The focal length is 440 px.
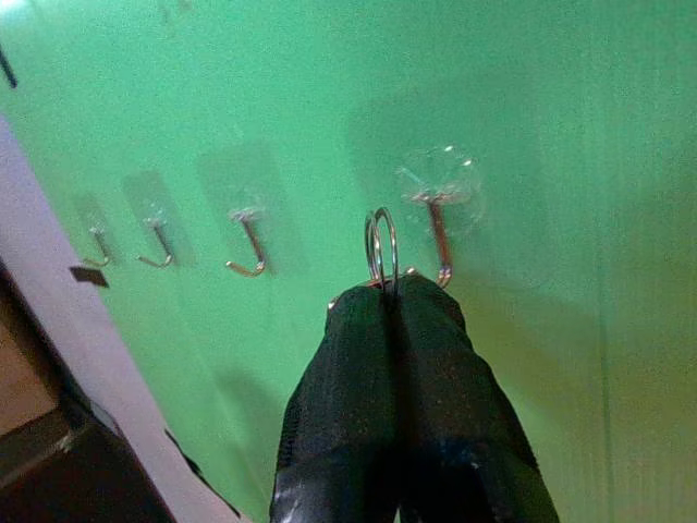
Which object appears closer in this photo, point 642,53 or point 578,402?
point 642,53

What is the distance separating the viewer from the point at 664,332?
0.295ft

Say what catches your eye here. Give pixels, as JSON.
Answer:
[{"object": "key ring", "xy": [381, 245]}]

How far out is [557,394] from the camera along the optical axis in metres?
0.112

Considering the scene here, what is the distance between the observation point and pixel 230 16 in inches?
5.10

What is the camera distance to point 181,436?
1.297 ft

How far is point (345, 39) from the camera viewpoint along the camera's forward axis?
0.108m

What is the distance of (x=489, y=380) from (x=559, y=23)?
64 millimetres

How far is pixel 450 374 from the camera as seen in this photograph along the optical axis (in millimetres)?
67

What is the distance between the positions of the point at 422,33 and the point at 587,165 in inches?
1.74

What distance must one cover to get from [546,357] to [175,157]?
0.157 metres

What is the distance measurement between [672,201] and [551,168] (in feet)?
0.071

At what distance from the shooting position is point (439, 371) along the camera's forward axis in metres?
0.067

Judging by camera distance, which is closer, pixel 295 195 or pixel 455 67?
pixel 455 67

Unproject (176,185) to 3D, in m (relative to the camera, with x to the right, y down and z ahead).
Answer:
(-0.075, -0.031, 0.193)

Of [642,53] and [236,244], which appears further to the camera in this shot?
[236,244]

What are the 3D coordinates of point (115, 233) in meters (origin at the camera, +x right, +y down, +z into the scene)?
(-0.145, -0.014, 0.274)

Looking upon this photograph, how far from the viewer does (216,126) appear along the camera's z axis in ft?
0.515
